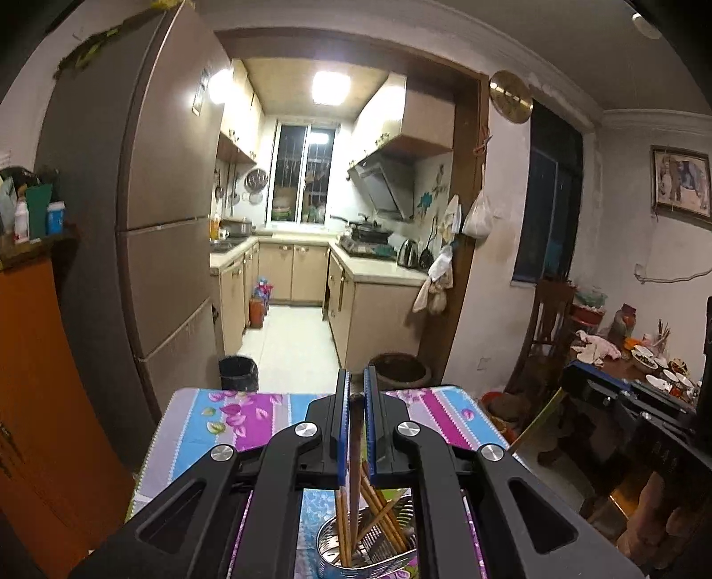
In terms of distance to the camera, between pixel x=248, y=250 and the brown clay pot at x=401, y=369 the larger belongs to pixel x=248, y=250.
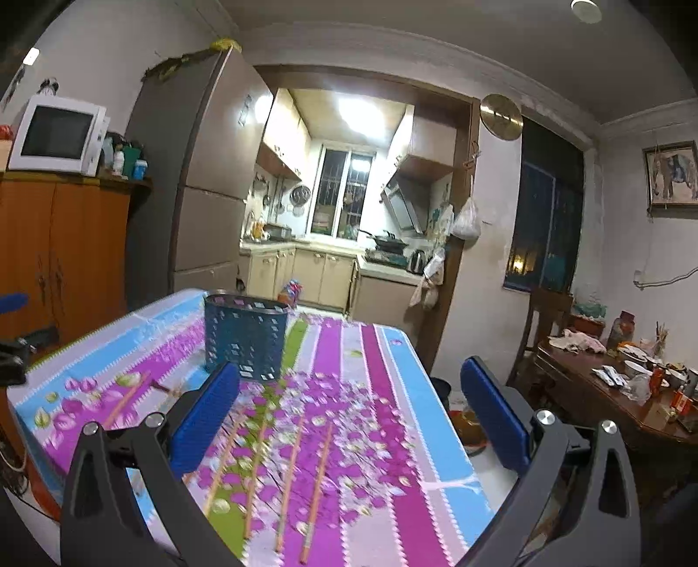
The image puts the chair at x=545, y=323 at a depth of 1.59 meters.
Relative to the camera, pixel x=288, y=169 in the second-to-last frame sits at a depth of 3.14 meters.
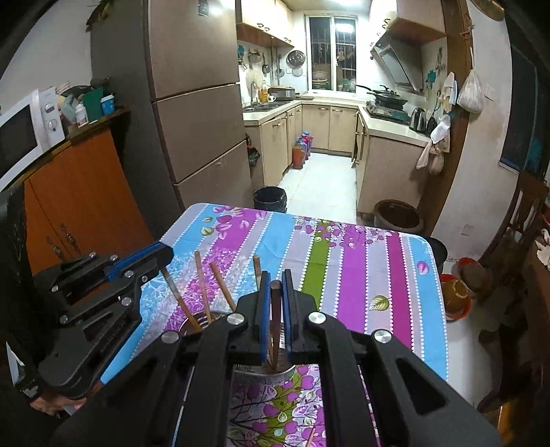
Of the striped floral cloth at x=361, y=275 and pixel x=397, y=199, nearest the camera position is the striped floral cloth at x=361, y=275.
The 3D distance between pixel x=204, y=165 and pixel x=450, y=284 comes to 1.57 meters.
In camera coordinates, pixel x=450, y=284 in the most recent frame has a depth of 0.95 meters.
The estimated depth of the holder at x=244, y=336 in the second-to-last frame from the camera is 0.42 meters.
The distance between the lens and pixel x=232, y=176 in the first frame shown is 2.86 meters.
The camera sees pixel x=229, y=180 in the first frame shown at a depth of 2.86 meters.
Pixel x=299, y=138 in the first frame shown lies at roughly 3.00 meters from the camera.
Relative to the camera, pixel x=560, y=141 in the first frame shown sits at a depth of 1.37 meters.
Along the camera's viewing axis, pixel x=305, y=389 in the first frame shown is 1.82 meters out.
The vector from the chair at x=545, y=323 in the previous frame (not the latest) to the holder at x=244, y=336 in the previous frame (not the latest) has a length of 2.02 meters.
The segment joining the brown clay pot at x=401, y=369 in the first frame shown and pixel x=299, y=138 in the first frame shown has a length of 3.01 meters.
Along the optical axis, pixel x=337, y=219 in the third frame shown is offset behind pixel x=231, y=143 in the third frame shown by 0.74 meters.
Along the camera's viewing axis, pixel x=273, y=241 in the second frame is 3.03 meters out.
